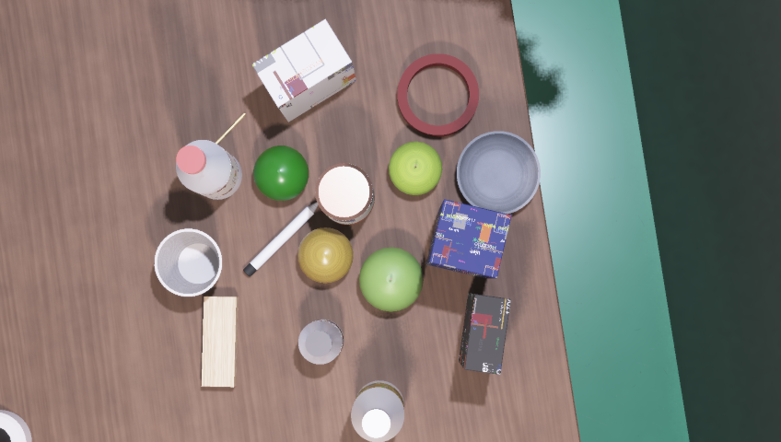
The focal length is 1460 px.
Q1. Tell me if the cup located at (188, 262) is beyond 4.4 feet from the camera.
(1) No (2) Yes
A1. (2) Yes

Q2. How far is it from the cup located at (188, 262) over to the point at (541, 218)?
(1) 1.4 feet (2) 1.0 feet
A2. (1) 1.4 feet

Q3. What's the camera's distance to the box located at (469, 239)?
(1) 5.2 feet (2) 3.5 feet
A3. (1) 5.2 feet

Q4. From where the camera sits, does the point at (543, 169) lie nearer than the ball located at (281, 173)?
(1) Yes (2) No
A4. (2) No

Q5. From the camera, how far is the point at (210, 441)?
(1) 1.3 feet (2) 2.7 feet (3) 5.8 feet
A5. (3) 5.8 feet

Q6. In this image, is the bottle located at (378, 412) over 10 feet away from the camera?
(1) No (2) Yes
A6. (1) No

